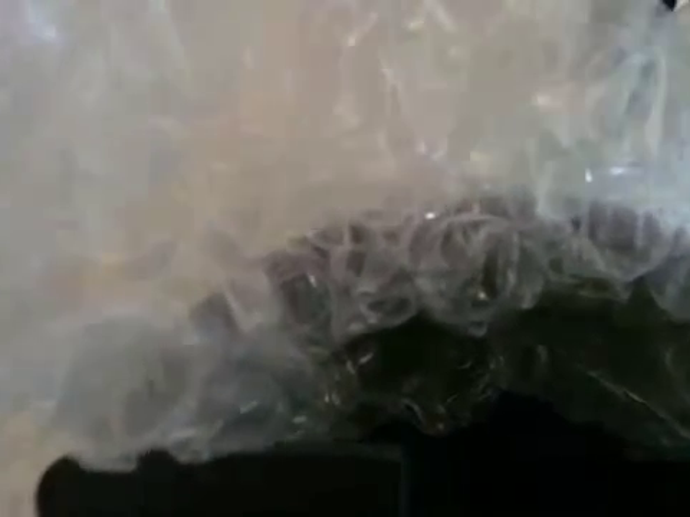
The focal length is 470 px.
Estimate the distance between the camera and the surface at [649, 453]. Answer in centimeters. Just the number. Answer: 3.3
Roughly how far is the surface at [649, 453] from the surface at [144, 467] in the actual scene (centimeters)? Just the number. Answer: 4.0
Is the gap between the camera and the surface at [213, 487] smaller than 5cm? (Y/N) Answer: Y
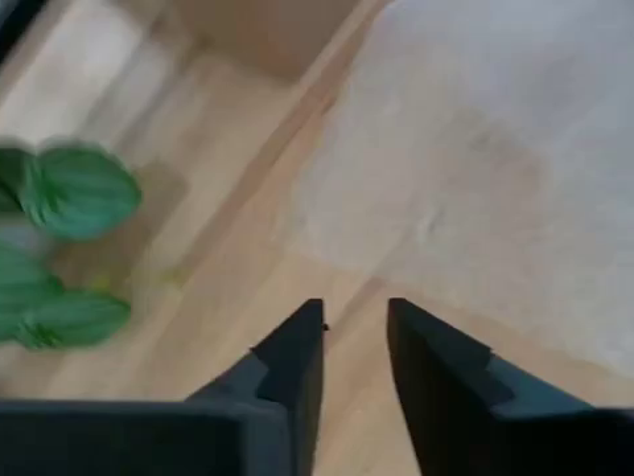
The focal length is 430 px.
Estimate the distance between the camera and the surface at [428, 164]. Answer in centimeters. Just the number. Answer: 24.0
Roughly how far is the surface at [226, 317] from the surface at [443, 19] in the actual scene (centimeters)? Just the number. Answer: 22.1
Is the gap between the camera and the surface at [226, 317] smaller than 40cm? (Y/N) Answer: Y
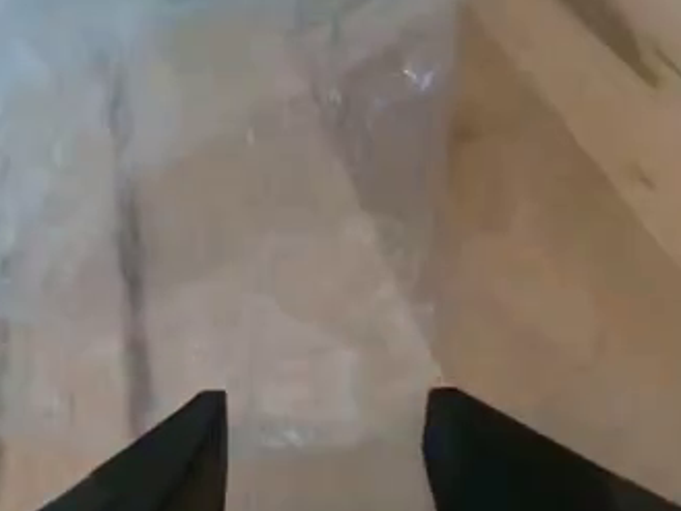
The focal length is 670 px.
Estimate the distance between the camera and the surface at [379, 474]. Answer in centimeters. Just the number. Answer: 10.5
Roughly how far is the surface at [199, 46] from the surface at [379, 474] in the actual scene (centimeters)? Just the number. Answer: 12.5
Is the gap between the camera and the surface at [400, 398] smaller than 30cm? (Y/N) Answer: Y
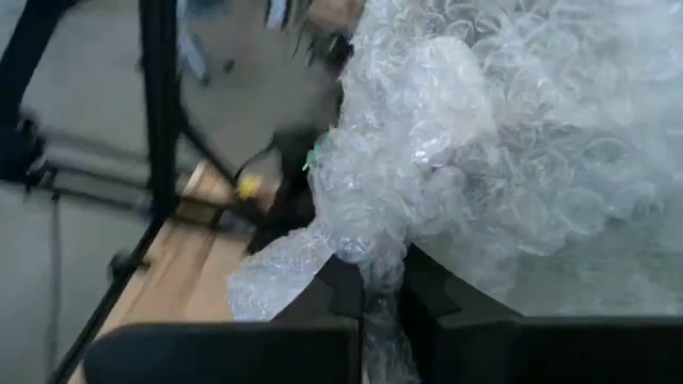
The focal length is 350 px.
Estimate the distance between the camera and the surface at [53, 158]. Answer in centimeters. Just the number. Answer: 63.3
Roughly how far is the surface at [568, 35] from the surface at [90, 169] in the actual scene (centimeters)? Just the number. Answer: 76.8
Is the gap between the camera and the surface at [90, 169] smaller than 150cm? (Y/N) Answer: Y
